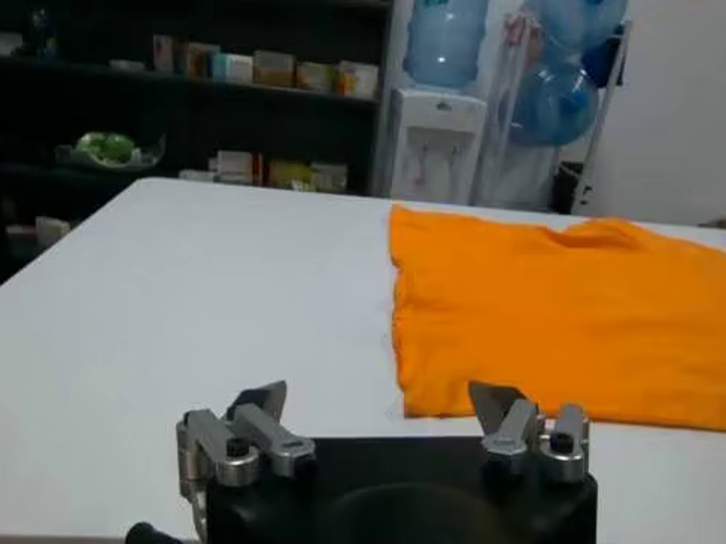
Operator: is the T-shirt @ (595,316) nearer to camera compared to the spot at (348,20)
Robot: yes
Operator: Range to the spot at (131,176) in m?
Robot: 1.824
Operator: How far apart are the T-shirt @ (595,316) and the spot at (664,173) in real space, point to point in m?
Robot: 2.098
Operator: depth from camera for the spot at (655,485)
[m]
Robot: 0.303
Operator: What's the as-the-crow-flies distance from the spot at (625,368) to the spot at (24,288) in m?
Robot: 0.527
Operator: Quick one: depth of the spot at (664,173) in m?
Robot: 2.200
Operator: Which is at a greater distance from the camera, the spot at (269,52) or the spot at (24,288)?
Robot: spot at (269,52)
